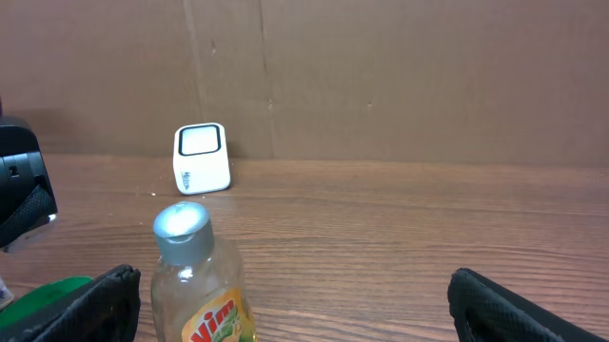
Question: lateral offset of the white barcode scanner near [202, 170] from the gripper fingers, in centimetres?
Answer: Best guess: 16.7 cm to the left.

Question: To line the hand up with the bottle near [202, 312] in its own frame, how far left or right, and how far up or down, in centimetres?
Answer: The gripper should go 5.8 cm to the left and 7.8 cm down.

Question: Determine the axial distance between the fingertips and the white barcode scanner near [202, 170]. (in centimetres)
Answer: 39.1 cm.

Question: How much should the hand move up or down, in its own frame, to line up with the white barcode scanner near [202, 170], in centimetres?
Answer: Go 14.2 cm down.

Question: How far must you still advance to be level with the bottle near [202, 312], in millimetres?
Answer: The bottle near [202, 312]: 56 mm.

